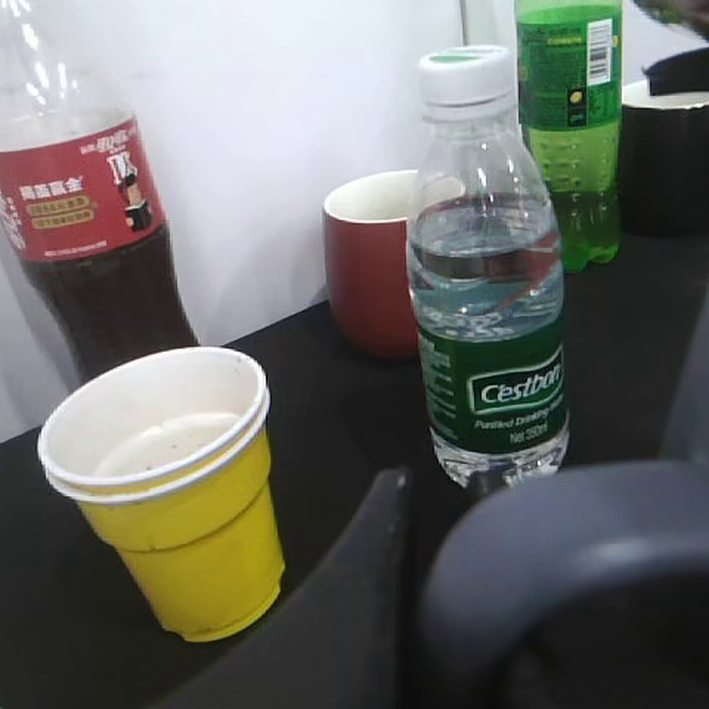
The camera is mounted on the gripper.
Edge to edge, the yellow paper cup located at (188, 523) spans 56 mm.
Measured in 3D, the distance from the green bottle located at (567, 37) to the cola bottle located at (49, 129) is 264 mm.
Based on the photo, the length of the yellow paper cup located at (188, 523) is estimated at 94 mm.
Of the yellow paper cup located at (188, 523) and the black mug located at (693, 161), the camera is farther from the black mug.
